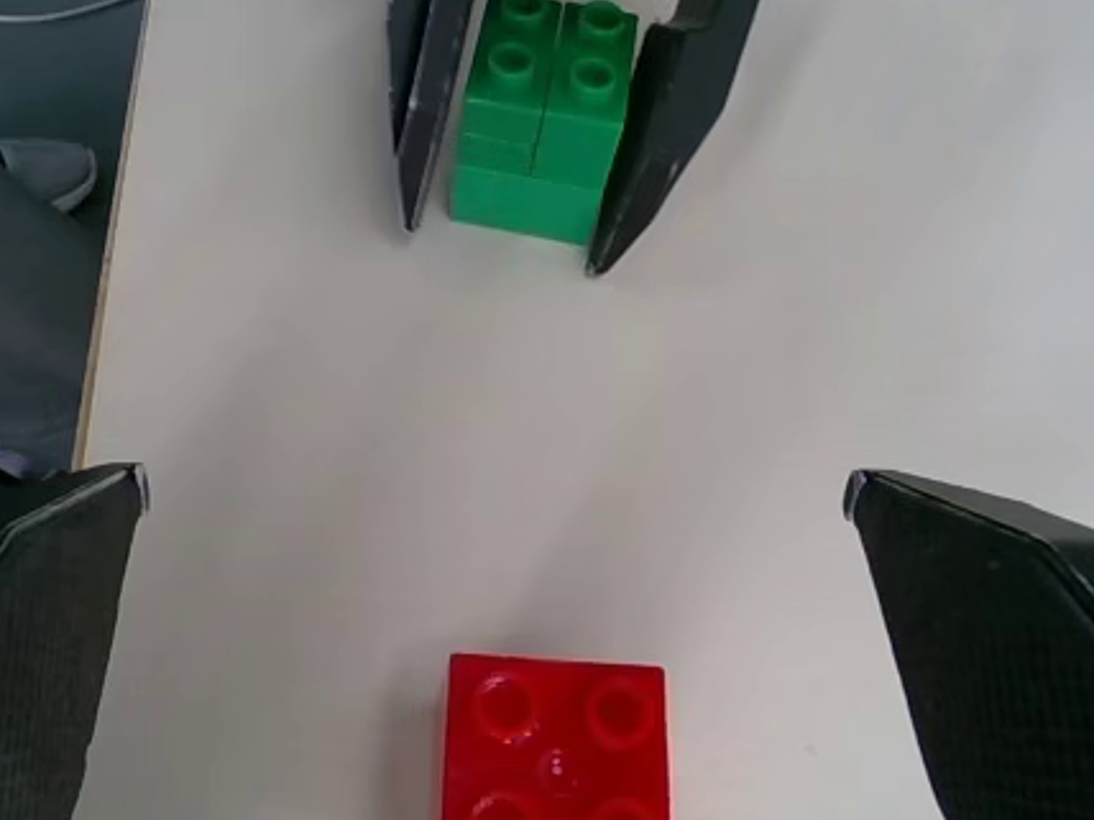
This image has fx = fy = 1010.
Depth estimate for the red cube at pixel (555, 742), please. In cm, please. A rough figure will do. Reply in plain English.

It's about 14 cm away.

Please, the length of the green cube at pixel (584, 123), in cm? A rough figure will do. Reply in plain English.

Best guess, 4 cm.

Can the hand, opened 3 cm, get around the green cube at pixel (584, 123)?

yes

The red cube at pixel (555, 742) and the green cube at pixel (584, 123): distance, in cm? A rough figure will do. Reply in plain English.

Estimated: 11 cm.

